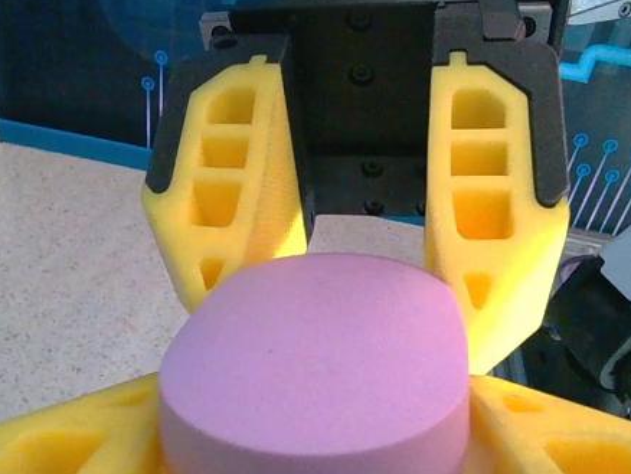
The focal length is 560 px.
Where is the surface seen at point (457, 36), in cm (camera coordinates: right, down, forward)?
(3.1, -4.3, 11.8)

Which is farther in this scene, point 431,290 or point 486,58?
point 486,58

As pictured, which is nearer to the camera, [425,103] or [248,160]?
[248,160]

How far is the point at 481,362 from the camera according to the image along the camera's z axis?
102 millimetres

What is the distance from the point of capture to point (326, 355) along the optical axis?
0.240 feet

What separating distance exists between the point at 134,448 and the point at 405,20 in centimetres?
10.9

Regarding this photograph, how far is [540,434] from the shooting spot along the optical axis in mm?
68

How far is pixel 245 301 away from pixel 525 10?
103 millimetres

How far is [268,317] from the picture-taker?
8.1cm

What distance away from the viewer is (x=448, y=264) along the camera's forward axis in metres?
0.096

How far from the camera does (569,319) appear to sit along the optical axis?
43.4 cm

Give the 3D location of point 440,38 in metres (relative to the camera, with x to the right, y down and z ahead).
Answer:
(0.027, -0.043, 0.119)

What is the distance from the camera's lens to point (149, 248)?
0.603 m

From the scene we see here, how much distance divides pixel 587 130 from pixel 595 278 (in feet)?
1.034

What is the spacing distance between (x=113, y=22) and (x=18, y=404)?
0.470 meters

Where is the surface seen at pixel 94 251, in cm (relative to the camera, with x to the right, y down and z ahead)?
(-23.0, 1.4, 58.6)

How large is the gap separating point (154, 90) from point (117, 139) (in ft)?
0.340

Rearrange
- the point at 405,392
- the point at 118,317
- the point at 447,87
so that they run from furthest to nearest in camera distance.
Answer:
the point at 118,317 > the point at 447,87 > the point at 405,392

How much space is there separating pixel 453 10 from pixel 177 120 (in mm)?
66

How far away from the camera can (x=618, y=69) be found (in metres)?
0.626

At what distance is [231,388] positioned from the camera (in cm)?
6.8

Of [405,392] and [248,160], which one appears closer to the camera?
[405,392]

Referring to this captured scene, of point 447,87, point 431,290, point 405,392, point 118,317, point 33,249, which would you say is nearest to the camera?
point 405,392
